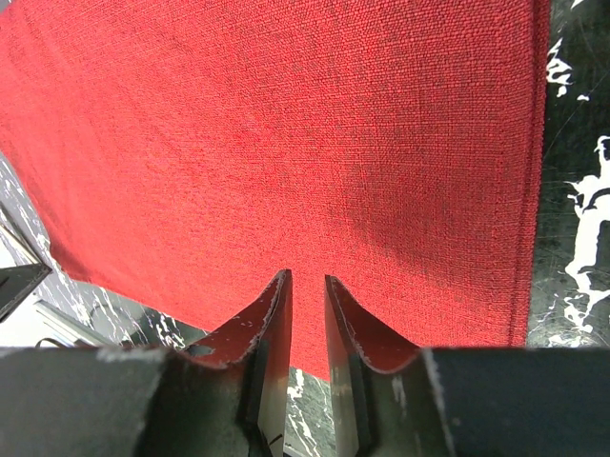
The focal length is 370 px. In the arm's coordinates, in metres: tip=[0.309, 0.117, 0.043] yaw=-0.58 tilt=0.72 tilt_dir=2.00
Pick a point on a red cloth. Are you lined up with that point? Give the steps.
Red cloth: at (200, 148)
Spot straight below the gripper: (349, 244)
Gap right in the image ≈ -0.095 m
Gap up in the image ≈ 0.030 m
Image right, in the arm's axes = (cos(yaw), sin(yaw)) = (cos(-0.58), sin(-0.58)) = (0.836, -0.548)
Image up, in the arm's axes = (-sin(yaw), cos(yaw)) = (0.548, 0.836)
Move = gap right × image right + gap up × image up = -0.095 × (0.836, -0.548) + 0.030 × (0.548, 0.836) = (-0.063, 0.077) m
Goal = tip + move = (0.309, 0.117) + (-0.063, 0.077) = (0.246, 0.194) m
Distance to move = √((-0.063)² + 0.077²) = 0.099 m
Lined up (within 0.02 m)? 0.099 ≥ 0.02, so no
